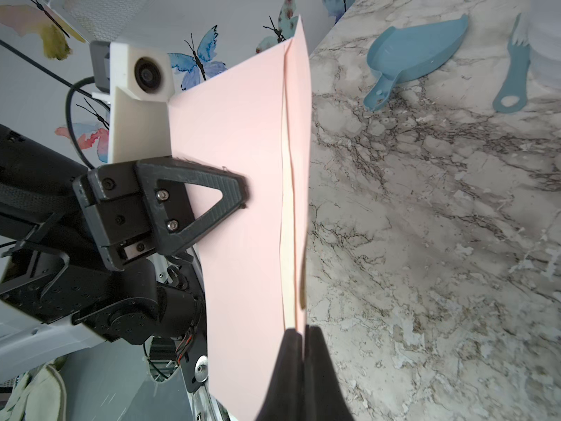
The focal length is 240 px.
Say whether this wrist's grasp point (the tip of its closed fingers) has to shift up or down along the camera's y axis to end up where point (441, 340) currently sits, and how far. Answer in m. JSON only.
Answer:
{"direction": "down", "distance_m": 0.064}

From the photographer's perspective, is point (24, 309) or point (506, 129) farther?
point (506, 129)

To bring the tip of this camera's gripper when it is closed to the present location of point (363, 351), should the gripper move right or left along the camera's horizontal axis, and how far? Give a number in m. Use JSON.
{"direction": "right", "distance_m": 0.081}

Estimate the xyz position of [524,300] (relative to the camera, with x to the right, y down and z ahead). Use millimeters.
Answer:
(213, 74, 191)

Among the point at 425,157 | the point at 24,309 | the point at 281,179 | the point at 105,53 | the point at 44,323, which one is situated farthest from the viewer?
the point at 425,157

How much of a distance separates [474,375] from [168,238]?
26.7cm

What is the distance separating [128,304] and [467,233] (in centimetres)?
37.4

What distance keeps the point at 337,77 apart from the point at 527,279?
16.38 inches

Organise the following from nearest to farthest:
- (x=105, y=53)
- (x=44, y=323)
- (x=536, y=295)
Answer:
(x=105, y=53), (x=536, y=295), (x=44, y=323)

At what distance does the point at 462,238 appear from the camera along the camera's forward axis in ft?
0.769

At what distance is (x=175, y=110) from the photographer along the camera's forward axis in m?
0.167

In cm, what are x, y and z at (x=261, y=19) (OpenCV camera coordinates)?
(-4.2, -40.2, 53.3)

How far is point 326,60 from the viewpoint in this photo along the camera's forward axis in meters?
0.504

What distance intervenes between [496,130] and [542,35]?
86 millimetres

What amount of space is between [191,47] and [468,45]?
1.626ft

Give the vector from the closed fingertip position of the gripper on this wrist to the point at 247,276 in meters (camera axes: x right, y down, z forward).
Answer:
(-0.029, -0.009, 0.062)

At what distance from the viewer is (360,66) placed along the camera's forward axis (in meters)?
0.435

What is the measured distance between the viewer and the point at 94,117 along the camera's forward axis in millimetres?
477

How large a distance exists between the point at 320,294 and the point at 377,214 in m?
0.119

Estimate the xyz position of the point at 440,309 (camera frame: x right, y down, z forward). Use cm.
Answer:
(15.7, 9.1, 22.1)

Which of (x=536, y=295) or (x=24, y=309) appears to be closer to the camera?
(x=536, y=295)

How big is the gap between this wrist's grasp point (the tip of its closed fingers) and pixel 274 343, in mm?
60

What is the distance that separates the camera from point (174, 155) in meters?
0.172

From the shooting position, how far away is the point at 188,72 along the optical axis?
0.513 meters

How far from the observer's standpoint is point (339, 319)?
0.888 feet

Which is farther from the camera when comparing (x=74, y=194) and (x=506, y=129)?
(x=506, y=129)

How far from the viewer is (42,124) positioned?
0.443 metres
